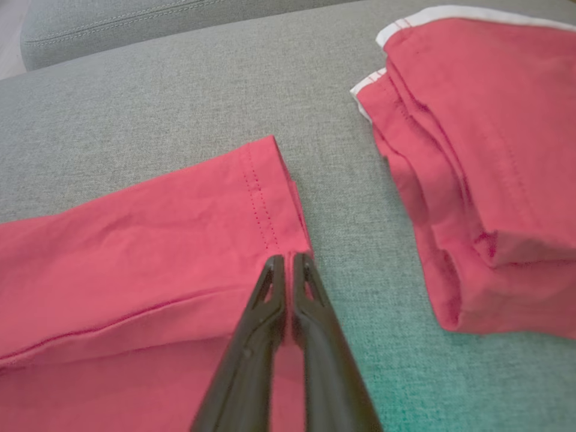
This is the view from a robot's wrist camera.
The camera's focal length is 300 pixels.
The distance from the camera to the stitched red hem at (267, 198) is 130 mm.
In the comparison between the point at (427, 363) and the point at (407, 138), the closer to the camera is the point at (427, 363).
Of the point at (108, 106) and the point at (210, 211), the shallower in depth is the point at (210, 211).
